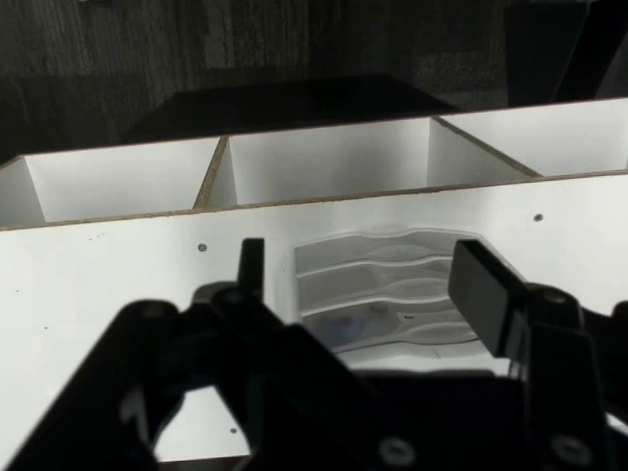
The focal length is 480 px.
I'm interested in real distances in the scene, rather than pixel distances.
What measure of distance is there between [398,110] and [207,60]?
0.56m

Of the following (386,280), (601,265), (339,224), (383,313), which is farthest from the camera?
(601,265)

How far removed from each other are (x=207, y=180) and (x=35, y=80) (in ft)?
2.75

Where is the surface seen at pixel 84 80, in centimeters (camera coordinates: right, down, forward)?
(-54.0, -36.4, 109.2)

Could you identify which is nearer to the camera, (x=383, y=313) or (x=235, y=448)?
(x=383, y=313)

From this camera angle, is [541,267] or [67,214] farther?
[67,214]

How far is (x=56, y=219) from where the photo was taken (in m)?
0.69

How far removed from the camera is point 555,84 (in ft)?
3.23

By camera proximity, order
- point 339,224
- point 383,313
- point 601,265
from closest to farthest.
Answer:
1. point 383,313
2. point 339,224
3. point 601,265

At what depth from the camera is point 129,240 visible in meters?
0.41

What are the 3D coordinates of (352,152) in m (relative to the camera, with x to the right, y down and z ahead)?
(0.054, -0.121, 0.701)

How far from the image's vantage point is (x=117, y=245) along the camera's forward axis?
1.352ft

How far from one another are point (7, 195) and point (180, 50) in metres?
0.61

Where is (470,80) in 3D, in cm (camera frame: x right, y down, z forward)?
(36.8, -36.9, 117.5)

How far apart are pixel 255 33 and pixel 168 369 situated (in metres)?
1.10

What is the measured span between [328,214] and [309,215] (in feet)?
0.05

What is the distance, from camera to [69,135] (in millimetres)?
1142

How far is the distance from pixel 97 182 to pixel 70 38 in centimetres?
58.0

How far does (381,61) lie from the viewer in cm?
113.5

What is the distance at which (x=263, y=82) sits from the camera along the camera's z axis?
3.702 feet

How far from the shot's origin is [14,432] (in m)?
0.49

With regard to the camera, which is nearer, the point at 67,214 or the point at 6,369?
the point at 6,369

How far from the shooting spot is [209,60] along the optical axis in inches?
43.20
